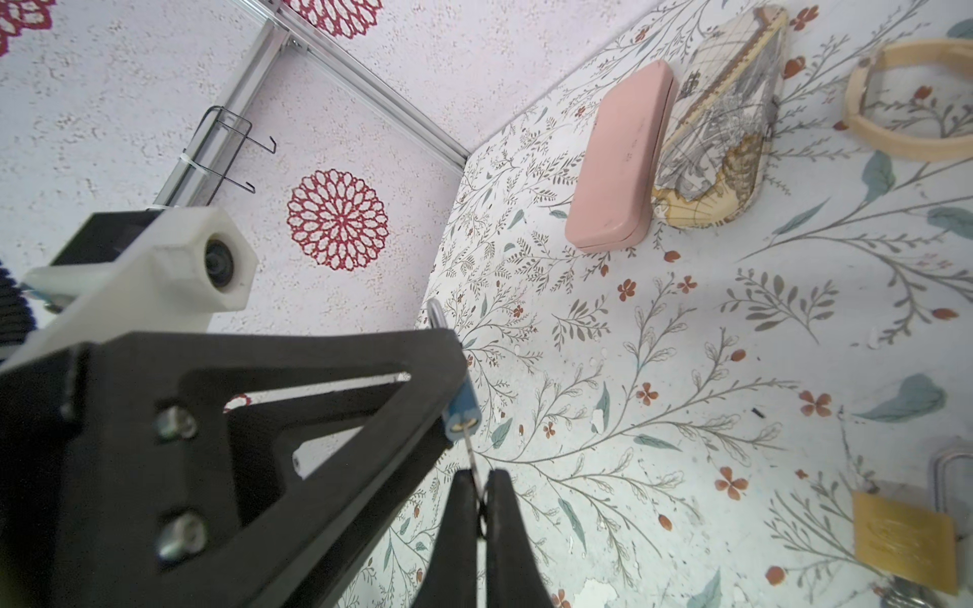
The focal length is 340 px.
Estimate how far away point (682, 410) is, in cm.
20.9
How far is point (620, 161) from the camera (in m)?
0.288
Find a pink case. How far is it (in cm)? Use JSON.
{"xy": [609, 216], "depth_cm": 27.4}
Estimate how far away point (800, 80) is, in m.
0.227
